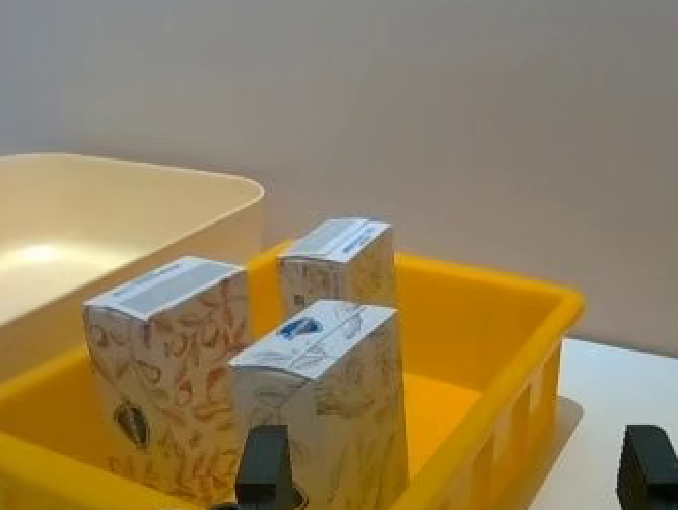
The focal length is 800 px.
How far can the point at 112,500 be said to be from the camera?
0.251 meters

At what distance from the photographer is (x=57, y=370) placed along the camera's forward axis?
1.090 feet

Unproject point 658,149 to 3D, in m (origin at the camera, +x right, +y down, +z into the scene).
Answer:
(0.186, -0.062, 0.453)

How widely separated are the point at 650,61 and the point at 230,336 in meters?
0.281

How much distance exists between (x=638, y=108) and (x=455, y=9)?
124 mm

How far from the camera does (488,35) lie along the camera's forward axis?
47.9 cm

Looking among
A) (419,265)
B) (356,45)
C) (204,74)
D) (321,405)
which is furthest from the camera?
(204,74)

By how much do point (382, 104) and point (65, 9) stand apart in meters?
0.266

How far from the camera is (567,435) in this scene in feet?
1.329

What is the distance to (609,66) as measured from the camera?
1.481 feet

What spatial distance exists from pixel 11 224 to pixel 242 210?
23.6cm

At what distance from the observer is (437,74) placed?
1.646 feet

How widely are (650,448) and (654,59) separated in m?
0.343

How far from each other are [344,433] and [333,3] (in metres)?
0.333

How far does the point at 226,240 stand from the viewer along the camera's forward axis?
50.7 cm

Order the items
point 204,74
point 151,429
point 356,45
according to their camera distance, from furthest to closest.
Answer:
point 204,74 → point 356,45 → point 151,429

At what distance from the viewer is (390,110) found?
52.4cm

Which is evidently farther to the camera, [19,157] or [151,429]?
[19,157]

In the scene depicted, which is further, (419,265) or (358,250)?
(419,265)

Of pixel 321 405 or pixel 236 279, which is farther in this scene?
pixel 236 279

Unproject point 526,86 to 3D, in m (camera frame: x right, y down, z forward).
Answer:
(0.113, -0.101, 0.478)

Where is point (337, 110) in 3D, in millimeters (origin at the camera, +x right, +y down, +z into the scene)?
(0, -96, 543)

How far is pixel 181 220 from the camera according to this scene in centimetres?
60.9
